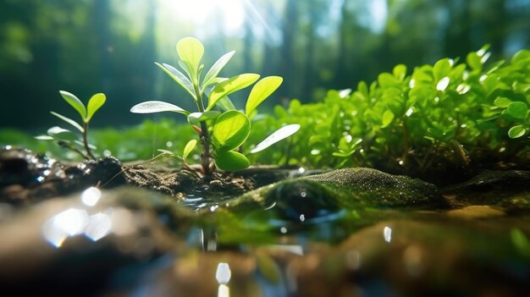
Of the plant stem @ column 203, row 135 and the submerged rock @ column 340, row 194, the one with the larger depth is the plant stem.
The actual length of the plant stem @ column 203, row 135 is close to five centimetres.
The longest measurement of the submerged rock @ column 340, row 194 is around nine centimetres.
